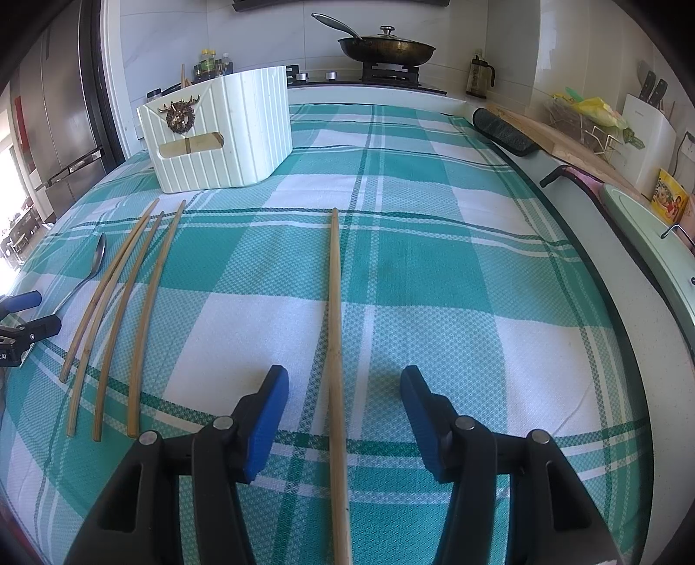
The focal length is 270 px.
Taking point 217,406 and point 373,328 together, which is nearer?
point 217,406

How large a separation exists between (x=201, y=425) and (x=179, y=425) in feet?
0.043

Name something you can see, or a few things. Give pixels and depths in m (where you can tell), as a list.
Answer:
- dark mat (504, 131): 0.297 m
- holder (222, 131): 0.198 m
- lidded pan (387, 46)
- spoon (99, 250)

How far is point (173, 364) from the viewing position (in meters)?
0.124

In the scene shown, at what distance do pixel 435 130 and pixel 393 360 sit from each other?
1.549ft

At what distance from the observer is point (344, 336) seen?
0.138 m

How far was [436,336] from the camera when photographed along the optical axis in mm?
136

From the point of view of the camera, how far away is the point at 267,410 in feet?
0.282

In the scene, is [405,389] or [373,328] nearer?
[405,389]

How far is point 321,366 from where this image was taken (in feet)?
0.418

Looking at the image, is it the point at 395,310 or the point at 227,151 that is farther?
the point at 227,151

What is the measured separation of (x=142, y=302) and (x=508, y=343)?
23.9cm

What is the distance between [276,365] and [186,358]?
0.188 ft

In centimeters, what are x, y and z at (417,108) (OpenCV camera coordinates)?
(18.2, -47.0, 51.1)

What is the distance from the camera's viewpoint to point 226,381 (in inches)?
4.76

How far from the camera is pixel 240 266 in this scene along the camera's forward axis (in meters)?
0.173

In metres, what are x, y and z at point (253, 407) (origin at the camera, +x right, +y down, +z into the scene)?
(-0.031, 0.037, 0.085)

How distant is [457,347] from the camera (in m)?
0.131
